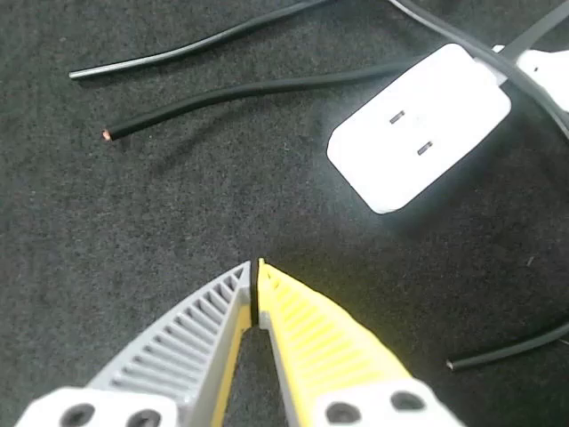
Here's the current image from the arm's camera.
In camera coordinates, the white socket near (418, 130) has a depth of 5 in.
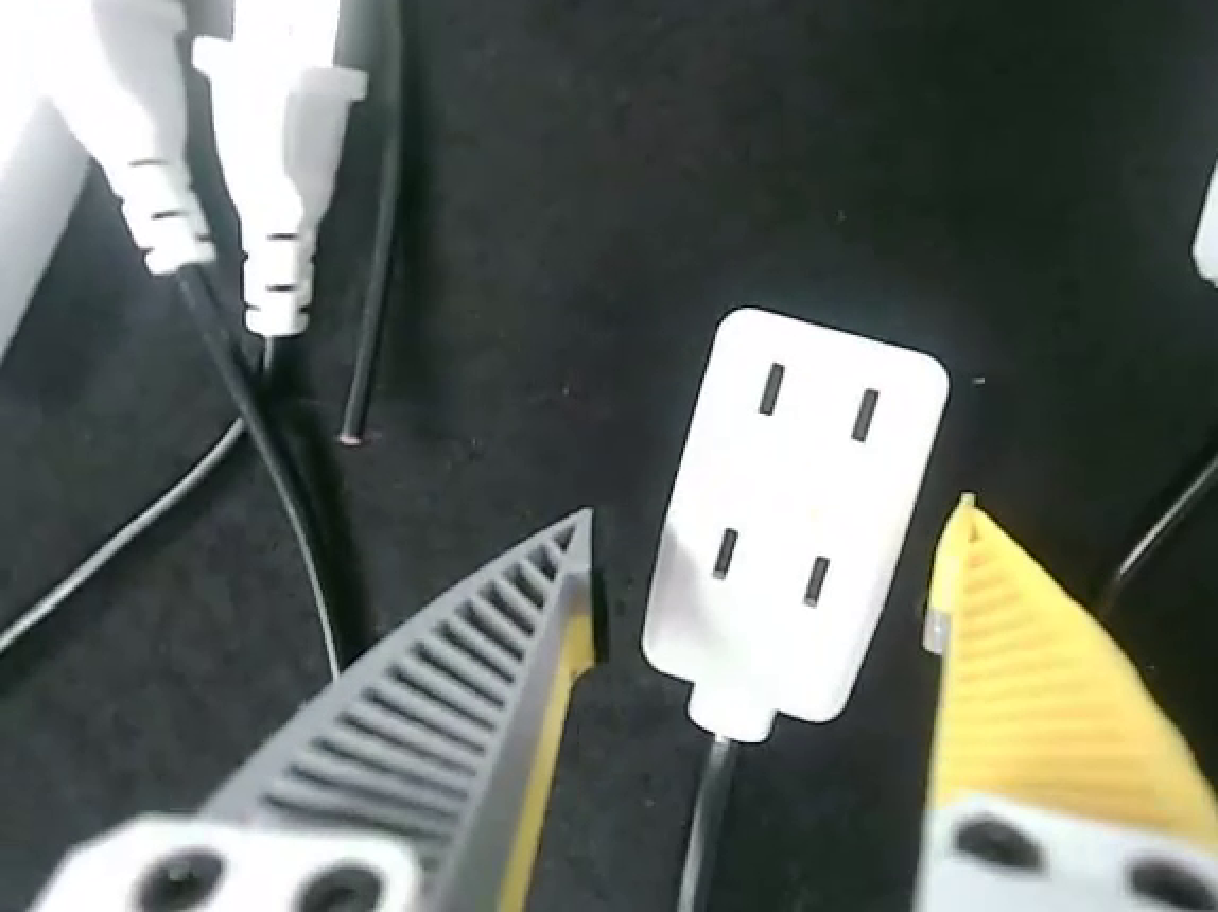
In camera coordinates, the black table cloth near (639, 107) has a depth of 5 in.
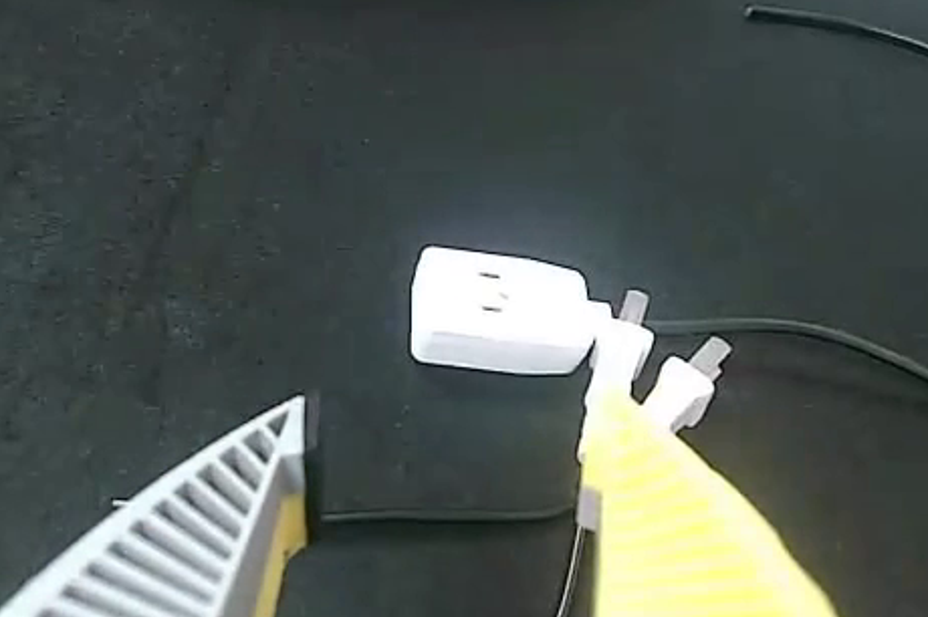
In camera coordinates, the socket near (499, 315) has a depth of 10 in.
